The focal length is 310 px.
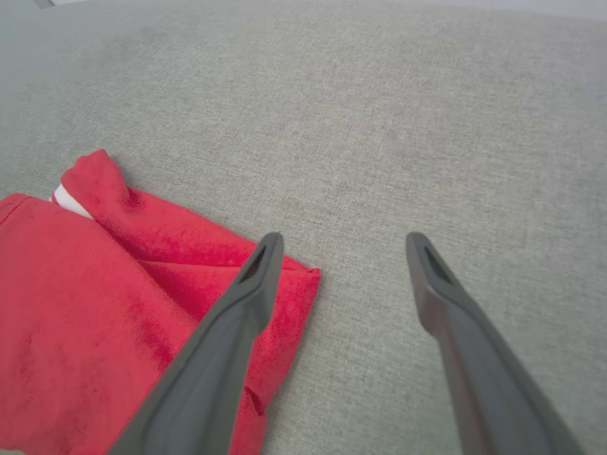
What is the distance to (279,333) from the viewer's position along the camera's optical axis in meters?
0.149

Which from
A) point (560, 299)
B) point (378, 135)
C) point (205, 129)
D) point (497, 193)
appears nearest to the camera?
point (560, 299)

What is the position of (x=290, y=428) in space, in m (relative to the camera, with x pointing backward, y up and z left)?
(-0.145, -0.094, 0.006)

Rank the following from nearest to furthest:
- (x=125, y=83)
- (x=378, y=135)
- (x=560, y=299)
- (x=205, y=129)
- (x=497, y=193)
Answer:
(x=560, y=299) → (x=497, y=193) → (x=378, y=135) → (x=205, y=129) → (x=125, y=83)

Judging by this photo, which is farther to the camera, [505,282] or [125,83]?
[125,83]

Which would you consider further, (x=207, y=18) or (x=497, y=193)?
(x=207, y=18)

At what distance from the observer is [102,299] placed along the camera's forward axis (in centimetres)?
17.1

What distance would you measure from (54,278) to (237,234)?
104mm

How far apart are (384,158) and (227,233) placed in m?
0.105

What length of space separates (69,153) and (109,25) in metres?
0.231

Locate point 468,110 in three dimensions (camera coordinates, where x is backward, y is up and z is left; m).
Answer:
(-0.195, 0.079, -0.111)

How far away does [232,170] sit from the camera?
21.6cm

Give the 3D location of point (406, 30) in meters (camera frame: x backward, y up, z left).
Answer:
(-0.256, 0.173, -0.090)

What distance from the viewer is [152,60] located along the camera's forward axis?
31.6 centimetres

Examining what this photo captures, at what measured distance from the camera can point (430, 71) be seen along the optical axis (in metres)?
0.221

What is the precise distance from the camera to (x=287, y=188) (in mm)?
198

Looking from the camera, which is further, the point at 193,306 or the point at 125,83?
the point at 125,83

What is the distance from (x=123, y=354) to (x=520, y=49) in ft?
1.080

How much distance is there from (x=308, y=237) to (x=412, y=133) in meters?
0.098

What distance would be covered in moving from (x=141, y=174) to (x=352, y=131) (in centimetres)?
15.5

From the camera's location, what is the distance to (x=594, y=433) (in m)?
0.111

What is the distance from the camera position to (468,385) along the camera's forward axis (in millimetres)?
58

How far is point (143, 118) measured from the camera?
268 mm
